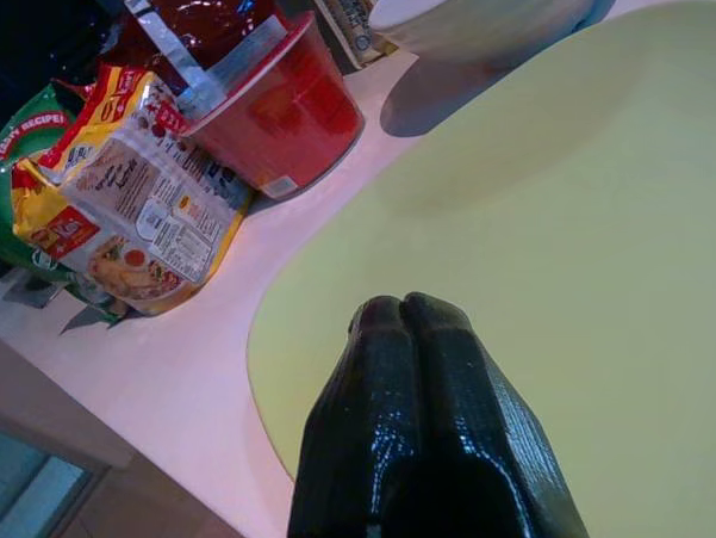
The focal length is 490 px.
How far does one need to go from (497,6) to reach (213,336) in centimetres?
24.7

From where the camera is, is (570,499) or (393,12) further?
(393,12)

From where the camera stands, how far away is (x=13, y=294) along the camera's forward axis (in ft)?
3.217

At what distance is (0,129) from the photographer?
0.460 meters

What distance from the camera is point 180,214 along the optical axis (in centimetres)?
37.0

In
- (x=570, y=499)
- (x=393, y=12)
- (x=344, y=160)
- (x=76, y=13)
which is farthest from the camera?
(x=76, y=13)

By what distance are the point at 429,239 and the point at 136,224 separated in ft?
0.729

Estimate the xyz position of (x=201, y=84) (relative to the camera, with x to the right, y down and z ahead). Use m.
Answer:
(-0.137, -0.161, 0.423)

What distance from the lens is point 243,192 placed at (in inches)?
16.83

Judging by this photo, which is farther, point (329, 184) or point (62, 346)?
point (62, 346)

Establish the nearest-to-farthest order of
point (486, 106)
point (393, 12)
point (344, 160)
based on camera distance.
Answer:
point (486, 106)
point (393, 12)
point (344, 160)

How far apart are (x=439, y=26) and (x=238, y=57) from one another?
0.238m

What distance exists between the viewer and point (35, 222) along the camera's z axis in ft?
1.091

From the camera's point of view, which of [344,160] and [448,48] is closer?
[448,48]

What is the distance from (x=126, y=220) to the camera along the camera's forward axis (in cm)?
33.6

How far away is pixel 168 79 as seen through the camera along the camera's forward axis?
41.6 centimetres

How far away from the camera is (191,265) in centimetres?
36.8

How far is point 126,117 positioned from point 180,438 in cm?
24.0

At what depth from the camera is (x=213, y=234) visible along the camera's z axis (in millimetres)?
392

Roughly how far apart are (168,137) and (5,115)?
0.679 feet

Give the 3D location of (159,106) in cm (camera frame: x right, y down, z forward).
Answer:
(-15.6, -12.7, 37.8)

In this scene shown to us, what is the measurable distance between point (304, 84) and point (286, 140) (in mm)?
41

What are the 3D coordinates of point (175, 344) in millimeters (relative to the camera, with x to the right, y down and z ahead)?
(-129, 53, 341)
